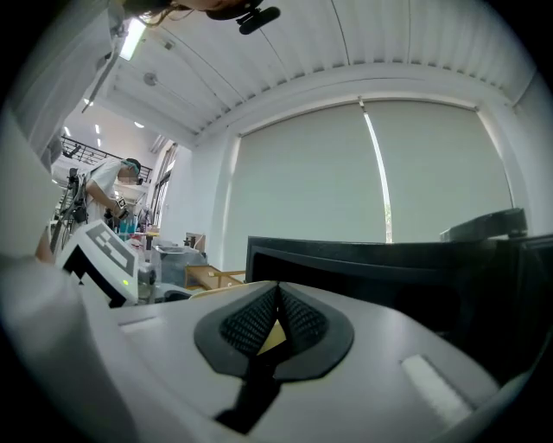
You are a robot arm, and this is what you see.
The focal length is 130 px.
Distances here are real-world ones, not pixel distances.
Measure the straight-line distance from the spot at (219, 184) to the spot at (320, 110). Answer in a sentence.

The spot at (320, 110) lies at a distance from the spot at (219, 184) of about 155.6 centimeters.

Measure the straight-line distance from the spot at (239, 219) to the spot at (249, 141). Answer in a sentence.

The spot at (249, 141) lies at a distance from the spot at (239, 219) of about 113.5 centimeters.

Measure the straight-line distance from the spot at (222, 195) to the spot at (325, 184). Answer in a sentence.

The spot at (325, 184) lies at a distance from the spot at (222, 195) of about 127.2 centimeters.

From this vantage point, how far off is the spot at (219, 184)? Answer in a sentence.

In this image, the depth of the spot at (219, 184) is roughly 160.2 centimeters.

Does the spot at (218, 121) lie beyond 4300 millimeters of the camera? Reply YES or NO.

NO

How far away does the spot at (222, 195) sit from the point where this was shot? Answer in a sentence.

From where the picture was taken, the spot at (222, 195) is about 163.8 centimeters away.

